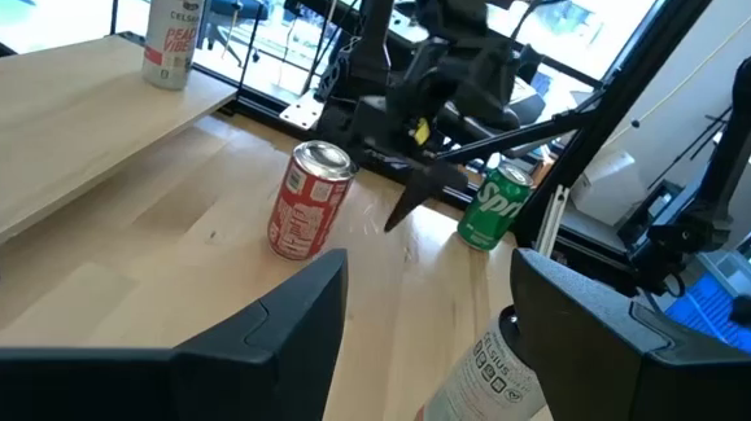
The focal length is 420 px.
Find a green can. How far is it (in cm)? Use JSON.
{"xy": [505, 189], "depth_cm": 56.9}
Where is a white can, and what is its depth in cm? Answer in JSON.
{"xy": [490, 390], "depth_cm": 25.6}
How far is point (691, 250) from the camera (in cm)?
67.0
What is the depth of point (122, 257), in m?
0.37
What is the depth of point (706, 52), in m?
3.08
